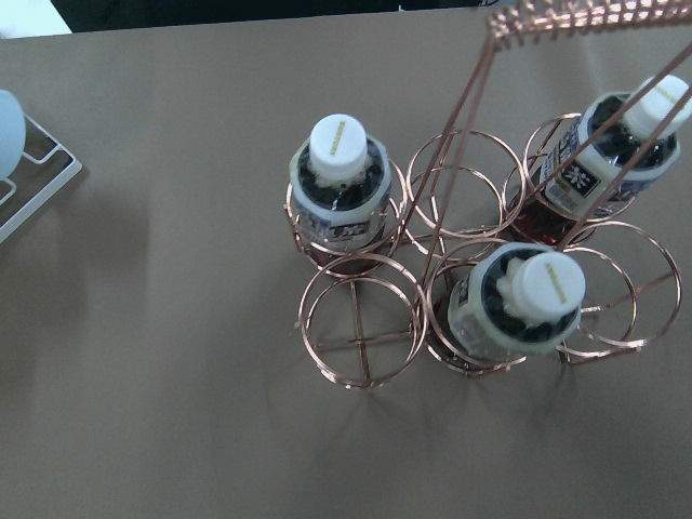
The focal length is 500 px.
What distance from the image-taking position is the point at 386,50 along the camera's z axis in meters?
0.54

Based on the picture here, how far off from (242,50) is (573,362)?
1.488 feet

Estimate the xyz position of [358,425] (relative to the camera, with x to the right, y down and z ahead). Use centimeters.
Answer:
(1.0, 13.7, 42.2)

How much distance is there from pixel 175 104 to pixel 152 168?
75 millimetres

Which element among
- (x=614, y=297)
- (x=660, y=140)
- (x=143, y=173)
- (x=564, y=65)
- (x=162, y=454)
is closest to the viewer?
(x=660, y=140)

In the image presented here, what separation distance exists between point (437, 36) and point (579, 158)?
290mm

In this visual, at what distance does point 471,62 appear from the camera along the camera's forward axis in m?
0.53

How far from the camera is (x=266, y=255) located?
1.538ft

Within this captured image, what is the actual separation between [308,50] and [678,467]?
521 mm

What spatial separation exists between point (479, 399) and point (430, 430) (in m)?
0.05

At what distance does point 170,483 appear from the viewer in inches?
16.13

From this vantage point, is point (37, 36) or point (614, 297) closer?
point (614, 297)

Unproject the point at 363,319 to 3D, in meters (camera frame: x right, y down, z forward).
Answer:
(0.016, 0.051, 0.451)

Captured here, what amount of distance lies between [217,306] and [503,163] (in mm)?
307

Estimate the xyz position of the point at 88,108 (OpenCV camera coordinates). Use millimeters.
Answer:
(-267, -159, 519)

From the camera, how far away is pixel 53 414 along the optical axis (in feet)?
1.40

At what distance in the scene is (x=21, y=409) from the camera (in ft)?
1.41

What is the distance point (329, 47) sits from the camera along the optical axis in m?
0.54

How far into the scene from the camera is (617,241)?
470 millimetres

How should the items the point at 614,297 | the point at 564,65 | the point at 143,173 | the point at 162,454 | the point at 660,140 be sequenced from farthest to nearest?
the point at 564,65 > the point at 143,173 > the point at 614,297 > the point at 162,454 > the point at 660,140

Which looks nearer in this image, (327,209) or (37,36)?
(327,209)

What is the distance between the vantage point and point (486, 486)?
1.334ft

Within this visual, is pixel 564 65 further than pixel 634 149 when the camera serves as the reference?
Yes
